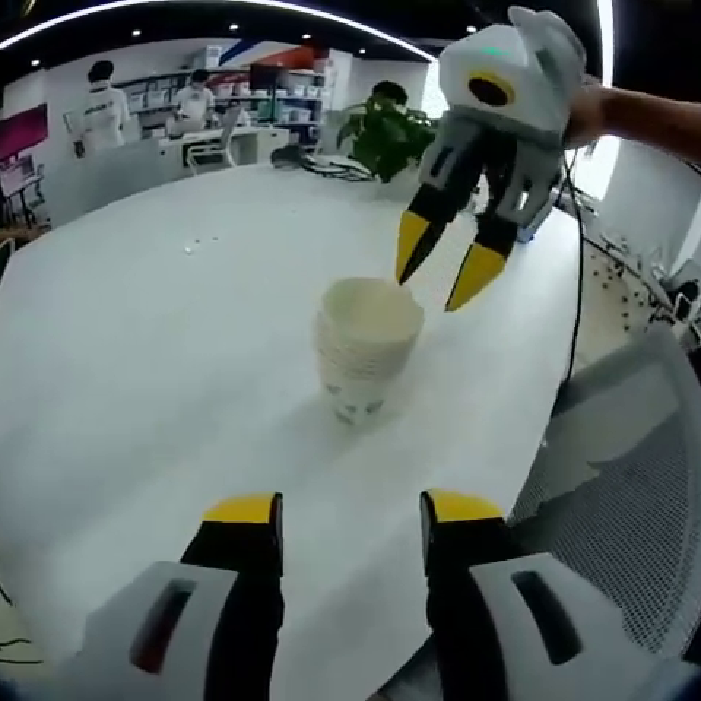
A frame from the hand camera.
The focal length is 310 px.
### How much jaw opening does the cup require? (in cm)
To grasp the cup, the gripper must open about 6.6 cm.

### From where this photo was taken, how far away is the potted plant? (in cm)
The potted plant has a depth from the camera of 64.4 cm.

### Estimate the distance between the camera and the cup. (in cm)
The estimated depth of the cup from the camera is 23.4 cm.

